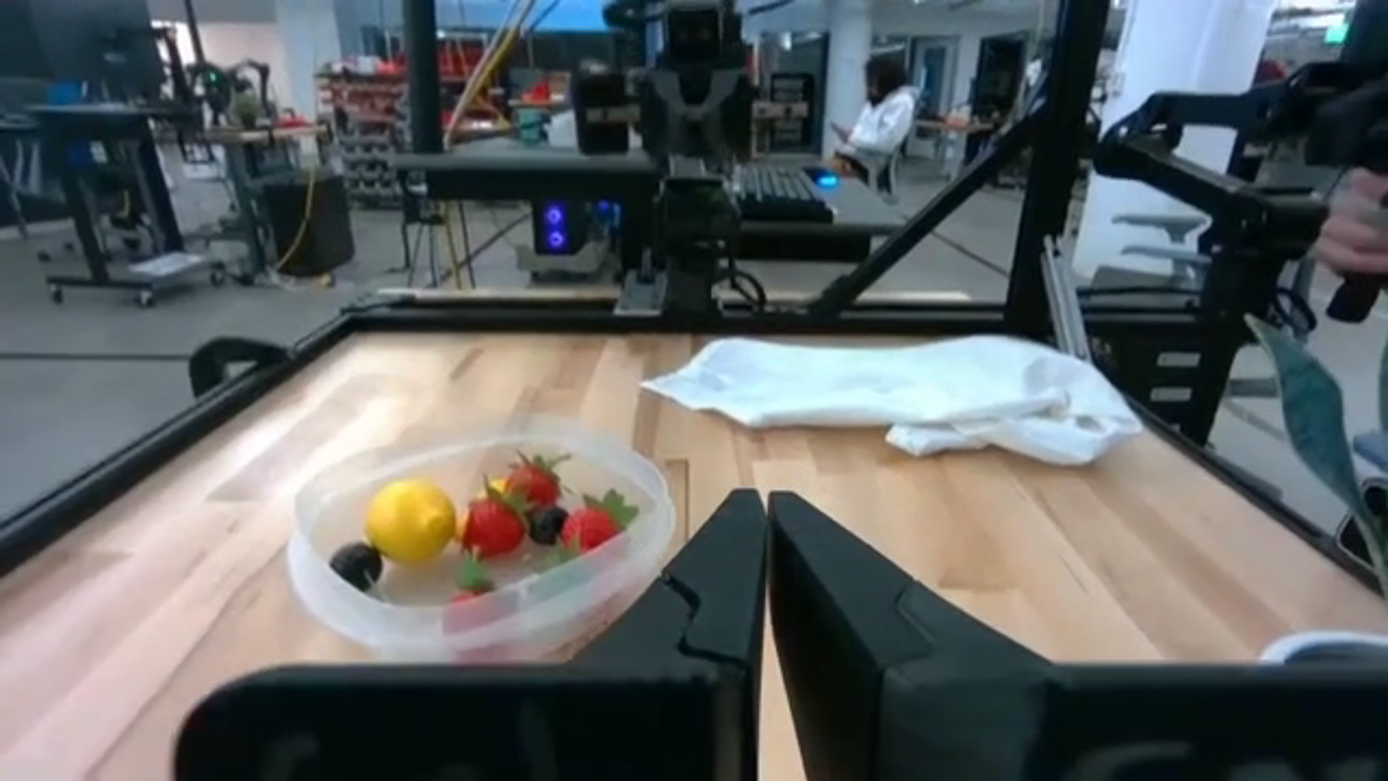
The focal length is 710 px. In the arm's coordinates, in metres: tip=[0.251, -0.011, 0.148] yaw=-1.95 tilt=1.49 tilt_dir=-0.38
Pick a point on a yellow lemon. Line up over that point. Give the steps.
Yellow lemon: pixel (413, 517)
Going straight down, the gripper lands: below the image
Error right in the image ≈ -0.161 m
Error up in the image ≈ 0.215 m
Image right, in the arm's axes = (cos(yaw), sin(yaw)) = (cos(-1.95), sin(-1.95)) = (-0.370, -0.929)
Image up, in the arm's axes = (-sin(yaw), cos(yaw)) = (0.929, -0.370)
Move = error right * image right + error up * image up = -0.161 * (-0.370, -0.929) + 0.215 * (0.929, -0.370) = (0.259, 0.070) m
Goal = tip + move = (0.251, -0.011) + (0.259, 0.070) = (0.510, 0.059) m
Distance to move = sqrt(0.259^2 + 0.070^2) = 0.268 m
Lined up already (within 0.02 m)? 0.268 >= 0.02, so no
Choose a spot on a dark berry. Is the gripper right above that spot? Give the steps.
Dark berry: pixel (363, 562)
Going straight down, the gripper lands: below the image
Error right in the image ≈ -0.183 m
Error up in the image ≈ 0.198 m
Image right, in the arm's axes = (cos(yaw), sin(yaw)) = (cos(-1.95), sin(-1.95)) = (-0.370, -0.929)
Image up, in the arm's axes = (-sin(yaw), cos(yaw)) = (0.929, -0.370)
Move = error right * image right + error up * image up = -0.183 * (-0.370, -0.929) + 0.198 * (0.929, -0.370) = (0.252, 0.097) m
Goal = tip + move = (0.251, -0.011) + (0.252, 0.097) = (0.503, 0.086) m
Distance to move = sqrt(0.252^2 + 0.097^2) = 0.270 m
Lined up (within 0.02 m)? 0.270 >= 0.02, so no
